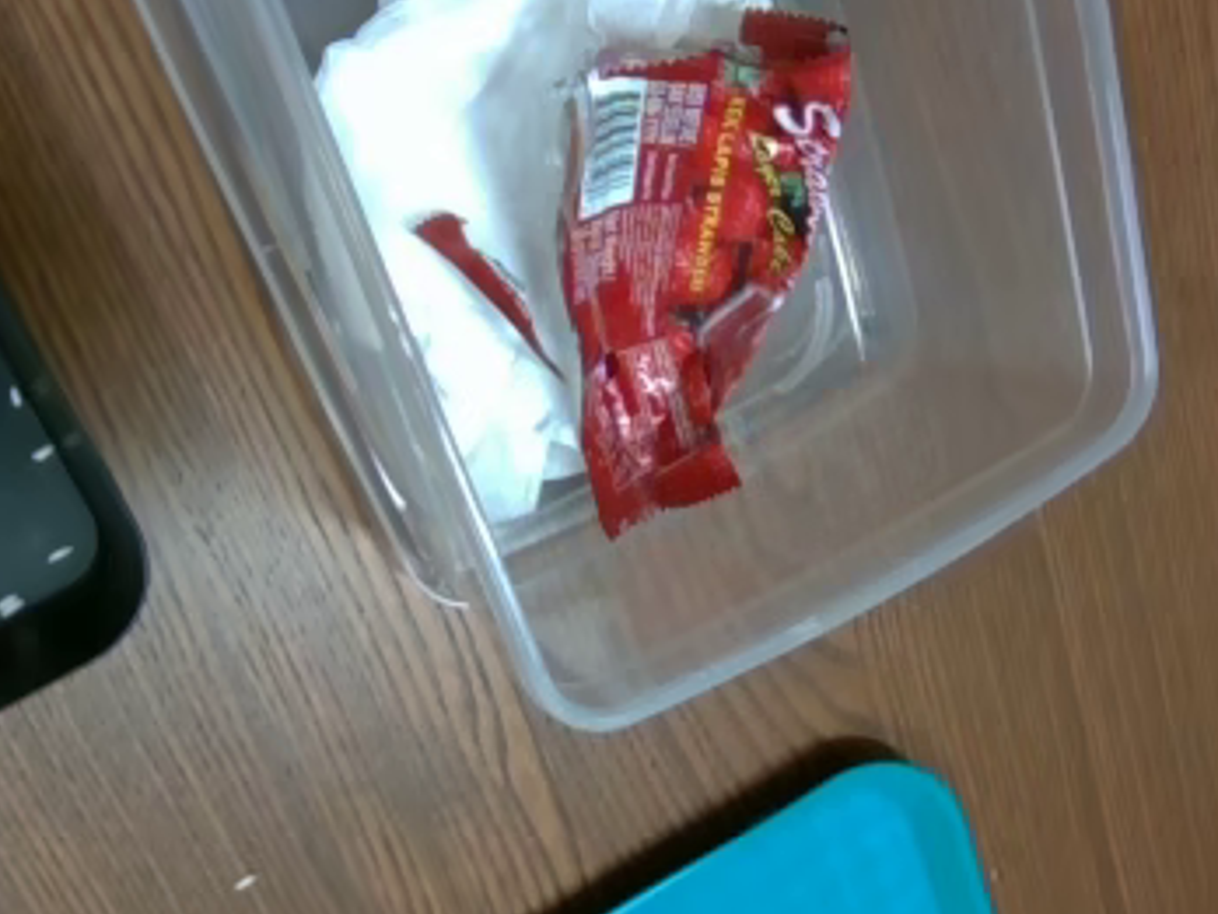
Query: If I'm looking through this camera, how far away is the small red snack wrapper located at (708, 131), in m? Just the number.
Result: 0.267
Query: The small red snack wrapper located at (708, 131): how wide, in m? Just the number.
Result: 0.059
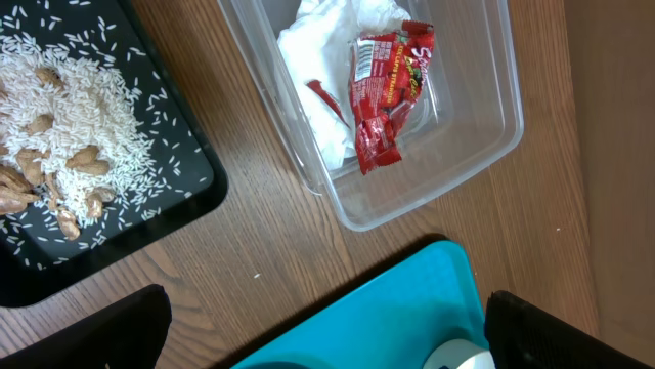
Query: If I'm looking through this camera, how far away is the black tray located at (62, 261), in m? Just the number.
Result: 0.274
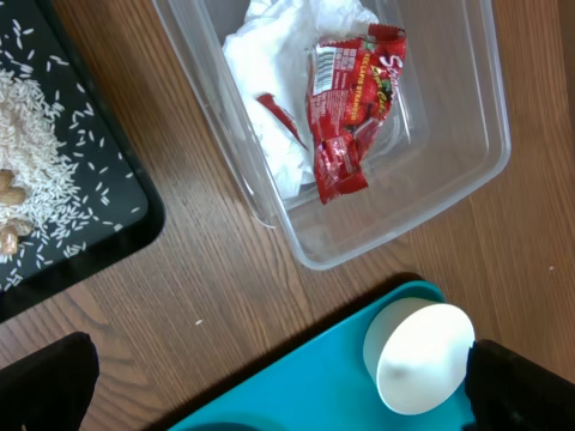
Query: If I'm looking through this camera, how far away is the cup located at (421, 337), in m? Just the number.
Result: 0.379
